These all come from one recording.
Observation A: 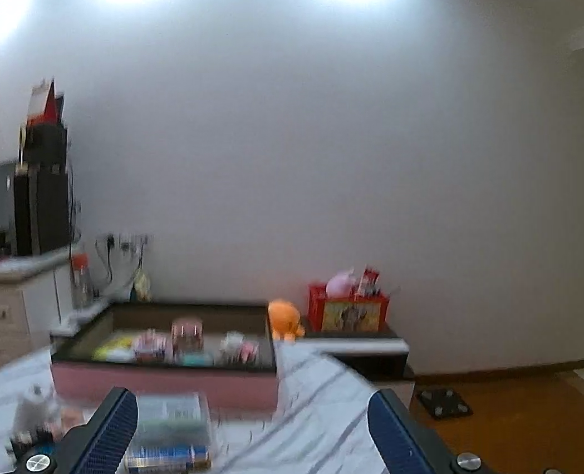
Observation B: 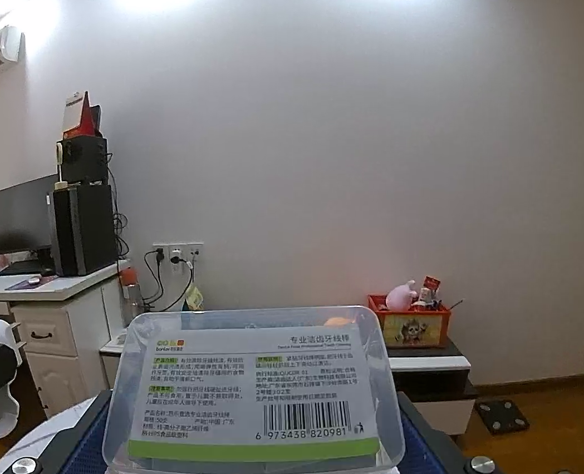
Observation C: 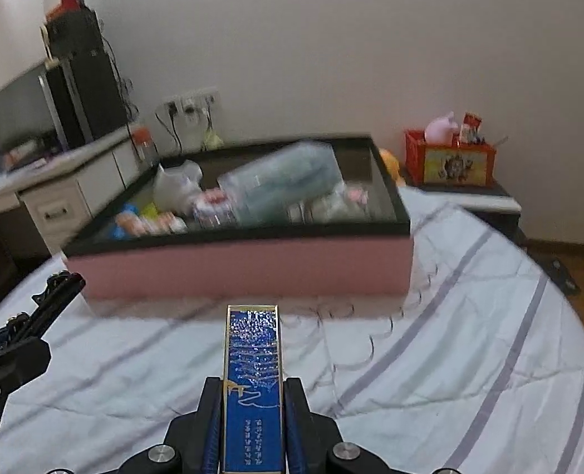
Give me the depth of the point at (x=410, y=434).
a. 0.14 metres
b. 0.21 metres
a.
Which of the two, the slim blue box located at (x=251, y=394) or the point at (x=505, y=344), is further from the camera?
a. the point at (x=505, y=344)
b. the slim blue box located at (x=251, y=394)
a.
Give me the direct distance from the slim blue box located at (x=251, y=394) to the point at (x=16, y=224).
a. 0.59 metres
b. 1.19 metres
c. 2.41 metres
c.
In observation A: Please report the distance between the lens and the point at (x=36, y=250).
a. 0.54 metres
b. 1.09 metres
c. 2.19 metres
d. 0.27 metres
b.
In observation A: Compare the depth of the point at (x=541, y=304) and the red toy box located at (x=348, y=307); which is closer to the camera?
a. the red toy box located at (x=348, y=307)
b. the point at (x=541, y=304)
a.
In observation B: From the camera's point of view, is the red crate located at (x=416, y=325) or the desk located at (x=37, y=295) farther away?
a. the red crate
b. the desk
a.
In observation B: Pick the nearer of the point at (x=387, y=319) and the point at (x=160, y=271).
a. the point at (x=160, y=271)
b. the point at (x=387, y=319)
b.
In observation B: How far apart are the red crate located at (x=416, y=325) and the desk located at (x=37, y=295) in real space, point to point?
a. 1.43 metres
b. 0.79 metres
a.
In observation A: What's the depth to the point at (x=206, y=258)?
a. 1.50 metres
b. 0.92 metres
a.
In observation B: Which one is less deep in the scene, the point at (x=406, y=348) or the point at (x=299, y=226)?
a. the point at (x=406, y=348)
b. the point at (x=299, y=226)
a.
